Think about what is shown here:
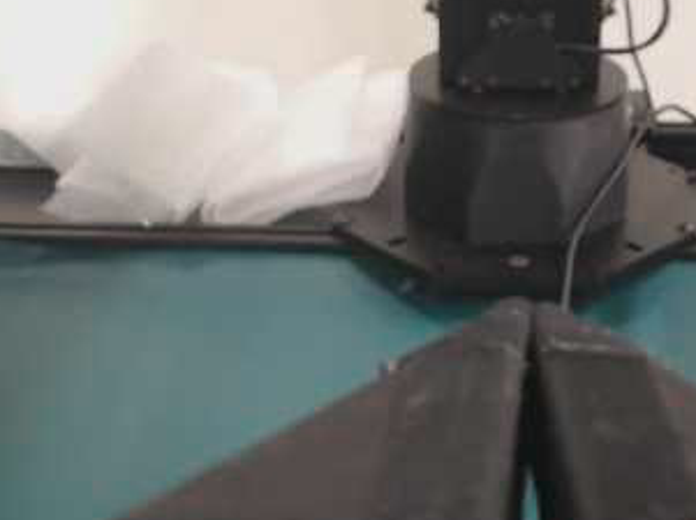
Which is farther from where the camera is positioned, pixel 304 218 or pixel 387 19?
pixel 387 19

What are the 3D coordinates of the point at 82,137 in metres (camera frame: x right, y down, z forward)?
(-0.161, -0.074, 0.908)

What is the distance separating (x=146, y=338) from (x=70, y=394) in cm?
5.4

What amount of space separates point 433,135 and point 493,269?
0.248ft

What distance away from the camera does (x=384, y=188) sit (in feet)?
2.754

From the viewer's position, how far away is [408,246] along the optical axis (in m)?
0.769

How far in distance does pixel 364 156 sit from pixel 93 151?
16.3 cm

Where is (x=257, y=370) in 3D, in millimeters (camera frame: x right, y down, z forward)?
(-43, 53, 705)

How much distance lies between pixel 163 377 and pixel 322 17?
2.014 ft

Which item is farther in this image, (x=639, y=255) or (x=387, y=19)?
(x=387, y=19)

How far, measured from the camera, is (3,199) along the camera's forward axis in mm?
876

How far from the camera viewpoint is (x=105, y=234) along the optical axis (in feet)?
2.714

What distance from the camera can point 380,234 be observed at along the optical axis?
2.576ft

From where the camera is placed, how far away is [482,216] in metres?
0.749

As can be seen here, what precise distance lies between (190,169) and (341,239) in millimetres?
123

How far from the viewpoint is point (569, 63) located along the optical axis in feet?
2.415

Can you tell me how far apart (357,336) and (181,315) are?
0.092 m

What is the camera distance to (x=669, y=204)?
80.0 cm

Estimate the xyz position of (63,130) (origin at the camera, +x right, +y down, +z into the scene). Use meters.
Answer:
(-0.173, -0.079, 0.913)

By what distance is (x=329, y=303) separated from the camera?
0.754m
